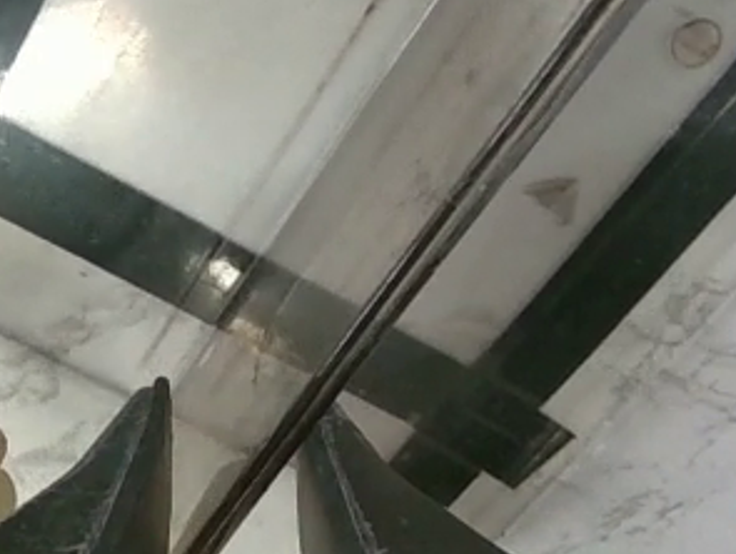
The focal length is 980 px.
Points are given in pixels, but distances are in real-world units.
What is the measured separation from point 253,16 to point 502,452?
4.05 inches

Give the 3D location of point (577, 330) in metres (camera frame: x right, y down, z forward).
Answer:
(0.040, 0.010, 0.194)

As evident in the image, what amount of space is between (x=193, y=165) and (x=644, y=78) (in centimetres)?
7.8

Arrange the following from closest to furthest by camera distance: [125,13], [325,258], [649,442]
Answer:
[125,13], [325,258], [649,442]

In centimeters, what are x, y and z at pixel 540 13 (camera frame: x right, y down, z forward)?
(2.7, -4.2, 16.0)

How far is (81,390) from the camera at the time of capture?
190mm

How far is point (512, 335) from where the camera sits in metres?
0.193

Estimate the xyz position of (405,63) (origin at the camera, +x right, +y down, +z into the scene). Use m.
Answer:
(0.006, -0.036, 0.166)

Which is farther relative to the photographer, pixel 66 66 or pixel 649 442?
pixel 649 442

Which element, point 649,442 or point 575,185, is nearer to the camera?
point 575,185

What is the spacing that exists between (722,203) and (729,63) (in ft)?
0.084

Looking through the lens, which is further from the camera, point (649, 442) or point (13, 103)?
point (649, 442)

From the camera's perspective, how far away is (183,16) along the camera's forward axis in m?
0.158

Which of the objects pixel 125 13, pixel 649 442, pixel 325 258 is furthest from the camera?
pixel 649 442

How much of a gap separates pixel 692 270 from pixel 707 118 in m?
0.030

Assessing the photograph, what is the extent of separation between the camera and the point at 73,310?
0.182 metres

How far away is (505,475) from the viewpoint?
0.686 feet

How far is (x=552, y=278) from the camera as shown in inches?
7.38

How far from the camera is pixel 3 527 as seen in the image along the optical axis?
90 mm

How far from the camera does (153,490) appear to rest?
4.62 inches

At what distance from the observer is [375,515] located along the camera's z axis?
97mm

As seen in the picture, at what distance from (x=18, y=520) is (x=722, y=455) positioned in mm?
160

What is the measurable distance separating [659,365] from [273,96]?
9.3cm
